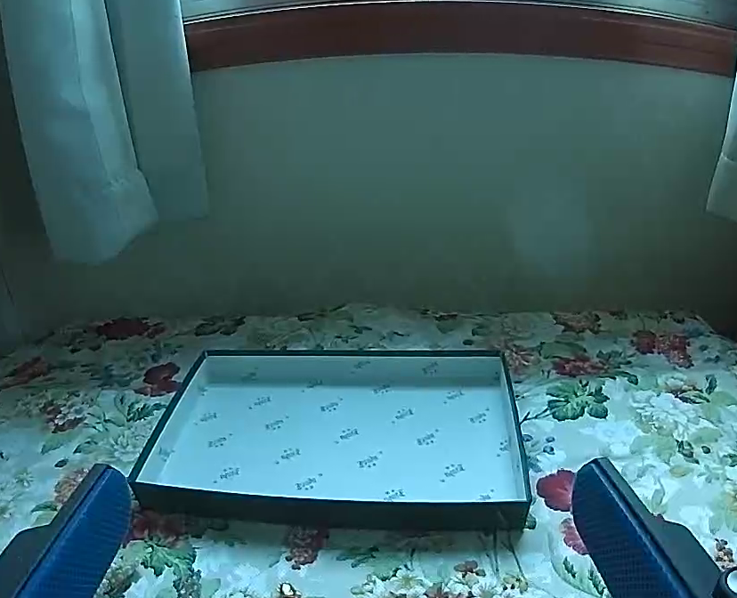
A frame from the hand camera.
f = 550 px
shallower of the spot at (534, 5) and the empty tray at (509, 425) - the empty tray at (509, 425)
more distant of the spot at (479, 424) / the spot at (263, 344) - the spot at (263, 344)
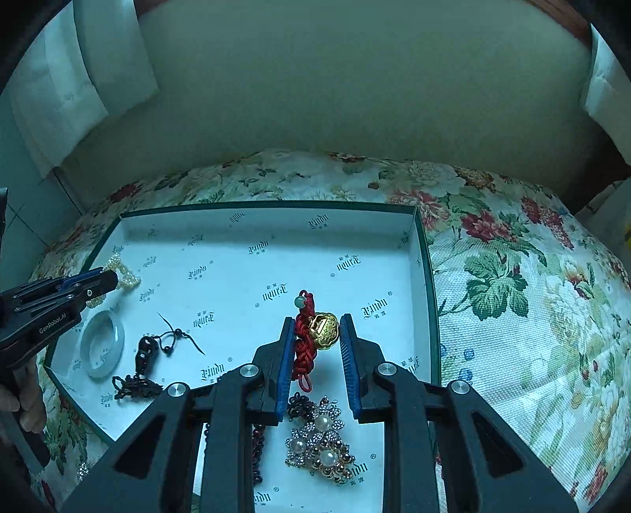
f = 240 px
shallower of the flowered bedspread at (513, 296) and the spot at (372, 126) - the flowered bedspread at (513, 296)
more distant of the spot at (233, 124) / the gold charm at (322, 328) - the spot at (233, 124)
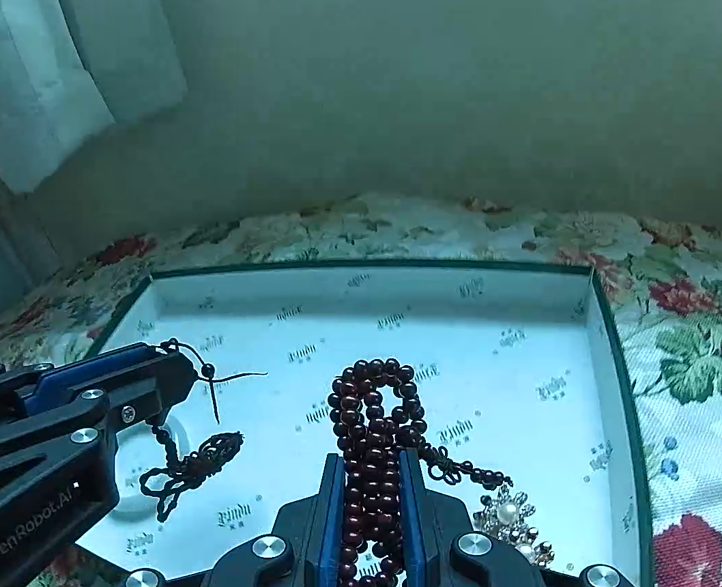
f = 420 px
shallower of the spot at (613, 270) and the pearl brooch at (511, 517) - the pearl brooch at (511, 517)
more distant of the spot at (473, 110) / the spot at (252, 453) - the spot at (473, 110)
